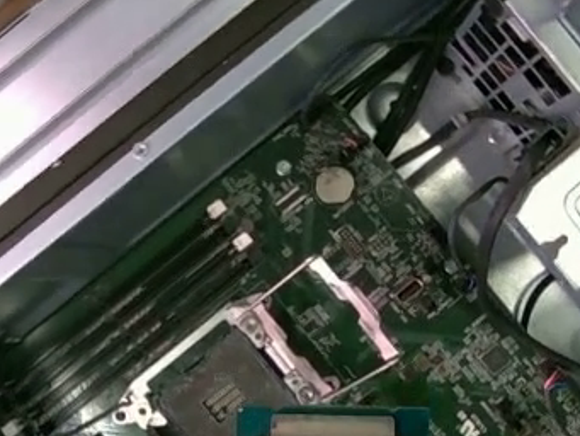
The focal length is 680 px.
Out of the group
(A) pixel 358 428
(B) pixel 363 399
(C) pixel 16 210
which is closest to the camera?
(A) pixel 358 428

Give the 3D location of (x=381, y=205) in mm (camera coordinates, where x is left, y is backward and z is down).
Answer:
(-48, -352, -6)

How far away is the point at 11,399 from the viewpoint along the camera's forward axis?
0.335 m

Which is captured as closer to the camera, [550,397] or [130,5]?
[550,397]

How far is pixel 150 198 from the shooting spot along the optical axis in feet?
0.955

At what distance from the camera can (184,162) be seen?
278mm

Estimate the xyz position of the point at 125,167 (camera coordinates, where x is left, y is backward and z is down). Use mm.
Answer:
(49, -203, -15)

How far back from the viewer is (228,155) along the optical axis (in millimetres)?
330

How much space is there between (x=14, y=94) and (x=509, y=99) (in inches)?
10.47

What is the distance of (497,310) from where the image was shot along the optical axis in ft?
1.104

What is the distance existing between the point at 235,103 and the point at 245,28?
0.95 inches

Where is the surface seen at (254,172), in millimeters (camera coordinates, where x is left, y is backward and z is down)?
(19, -353, -23)

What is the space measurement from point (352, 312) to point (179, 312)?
0.293 ft

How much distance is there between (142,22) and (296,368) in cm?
20.8

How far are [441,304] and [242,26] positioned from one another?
0.652 ft

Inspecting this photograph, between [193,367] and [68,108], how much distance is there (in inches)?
6.27

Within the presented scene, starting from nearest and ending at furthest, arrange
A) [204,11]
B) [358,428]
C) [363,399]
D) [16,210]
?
1. [358,428]
2. [16,210]
3. [363,399]
4. [204,11]

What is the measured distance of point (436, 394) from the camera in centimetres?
34.4

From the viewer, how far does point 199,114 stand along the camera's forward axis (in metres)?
0.204

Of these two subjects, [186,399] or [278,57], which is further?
[186,399]

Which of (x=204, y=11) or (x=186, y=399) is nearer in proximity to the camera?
(x=186, y=399)

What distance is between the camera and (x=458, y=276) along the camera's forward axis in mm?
349

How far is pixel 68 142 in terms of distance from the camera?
1.230 ft
